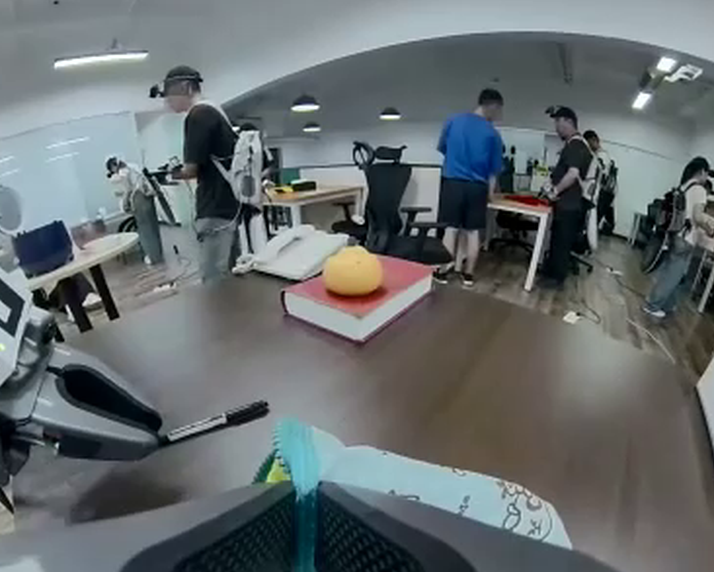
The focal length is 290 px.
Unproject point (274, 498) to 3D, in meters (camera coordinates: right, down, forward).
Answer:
(-0.027, 0.071, 0.080)

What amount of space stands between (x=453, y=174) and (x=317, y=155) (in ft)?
13.273

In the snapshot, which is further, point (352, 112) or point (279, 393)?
point (352, 112)

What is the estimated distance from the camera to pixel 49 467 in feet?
0.576

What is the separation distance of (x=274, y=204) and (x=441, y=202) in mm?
1458

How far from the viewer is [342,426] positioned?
0.284m

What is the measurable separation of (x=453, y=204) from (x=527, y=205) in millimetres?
757

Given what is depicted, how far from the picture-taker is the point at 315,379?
35.5 centimetres

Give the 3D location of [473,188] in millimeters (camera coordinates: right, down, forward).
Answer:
(954, -814, 2414)

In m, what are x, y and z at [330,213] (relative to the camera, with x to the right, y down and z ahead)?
(-0.264, -0.759, 3.107)

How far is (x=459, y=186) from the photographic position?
2.466m

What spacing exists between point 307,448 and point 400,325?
39.5cm

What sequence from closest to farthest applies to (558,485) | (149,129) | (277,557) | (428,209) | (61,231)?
(277,557)
(558,485)
(61,231)
(428,209)
(149,129)

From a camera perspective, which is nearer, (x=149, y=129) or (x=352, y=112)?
(x=149, y=129)

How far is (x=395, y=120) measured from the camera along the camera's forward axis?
5.186 metres

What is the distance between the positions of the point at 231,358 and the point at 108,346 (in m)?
0.260

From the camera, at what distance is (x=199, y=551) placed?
1.74 inches

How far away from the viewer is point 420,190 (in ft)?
9.049

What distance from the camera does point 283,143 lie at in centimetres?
581.1

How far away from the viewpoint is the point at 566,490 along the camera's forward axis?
0.211 m

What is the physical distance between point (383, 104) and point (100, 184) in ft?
16.153

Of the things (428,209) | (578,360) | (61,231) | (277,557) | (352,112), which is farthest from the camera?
(352,112)

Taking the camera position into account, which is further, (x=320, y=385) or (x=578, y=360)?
(x=578, y=360)
